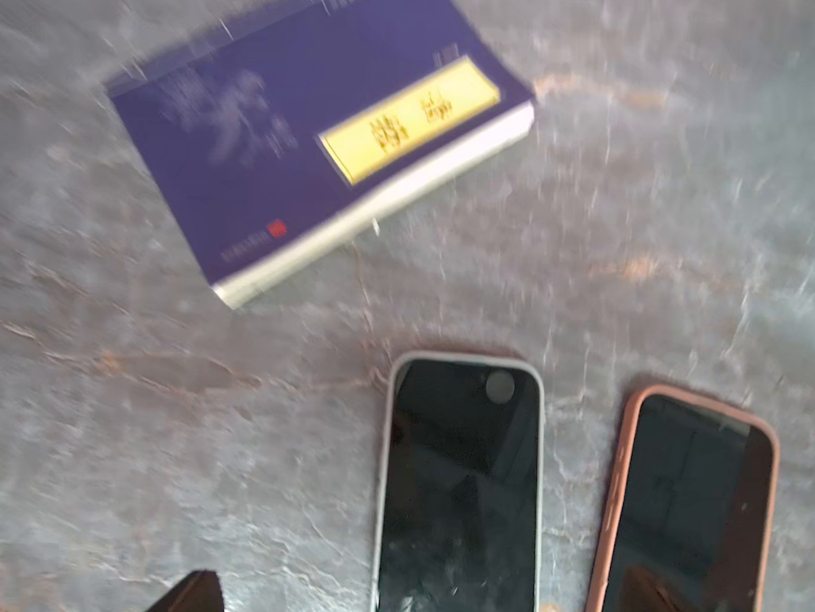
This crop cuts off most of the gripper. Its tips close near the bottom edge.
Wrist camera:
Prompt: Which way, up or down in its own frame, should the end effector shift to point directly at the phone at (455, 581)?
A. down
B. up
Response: A

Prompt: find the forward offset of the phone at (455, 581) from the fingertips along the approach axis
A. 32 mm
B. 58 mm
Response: B

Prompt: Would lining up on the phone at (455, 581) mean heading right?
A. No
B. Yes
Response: B

